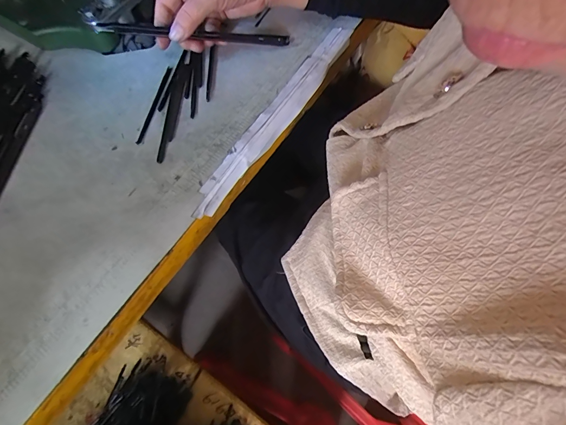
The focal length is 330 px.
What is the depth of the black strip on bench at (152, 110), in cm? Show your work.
Opposite edges: (170, 66), (138, 144)
Actual size: about 8.6 cm
Size in the image = sqrt((170 - 138)^2 + (144 - 66)^2) = 84 px
Distance = focal length * actual size / size in the image = 330 * 8.6 / 84 = 33.8 cm
